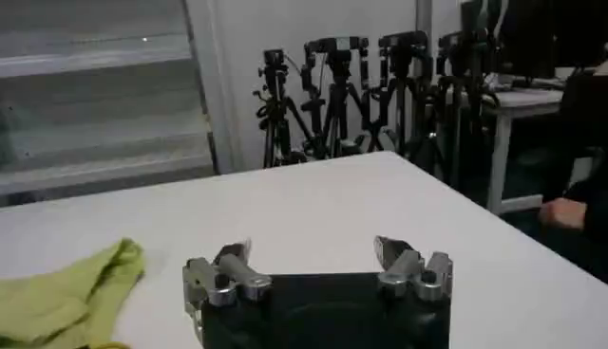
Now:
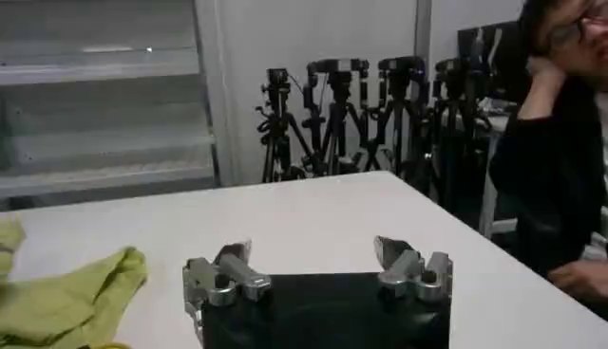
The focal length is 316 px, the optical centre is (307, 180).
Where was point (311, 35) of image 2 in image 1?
[307, 14]
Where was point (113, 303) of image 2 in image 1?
[109, 299]
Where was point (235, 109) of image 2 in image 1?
[232, 95]
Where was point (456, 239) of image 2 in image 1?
[466, 220]
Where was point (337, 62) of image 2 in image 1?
[336, 40]
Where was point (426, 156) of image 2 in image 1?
[430, 135]
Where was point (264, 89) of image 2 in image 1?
[261, 72]
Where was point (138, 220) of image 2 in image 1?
[134, 212]
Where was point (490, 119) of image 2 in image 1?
[498, 94]
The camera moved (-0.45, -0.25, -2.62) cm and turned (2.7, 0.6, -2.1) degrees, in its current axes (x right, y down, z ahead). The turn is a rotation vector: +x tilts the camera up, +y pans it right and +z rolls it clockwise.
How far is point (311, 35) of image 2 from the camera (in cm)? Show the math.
In image 1: (307, 14)
Lens distortion: small
Without the rotation = (307, 14) rotated by (-2.7, -0.6, 2.1) degrees = (309, 33)
Shift in x = 309 − 311 = -2 px, too small to triangulate
Depth ≈ 163.4 cm
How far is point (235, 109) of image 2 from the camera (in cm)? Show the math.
In image 1: (232, 95)
Lens distortion: small
Without the rotation = (232, 95) rotated by (-2.7, -0.6, 2.1) degrees = (232, 108)
Shift in x = 232 − 235 = -3 px, too small to triangulate
Depth ≈ 163.0 cm
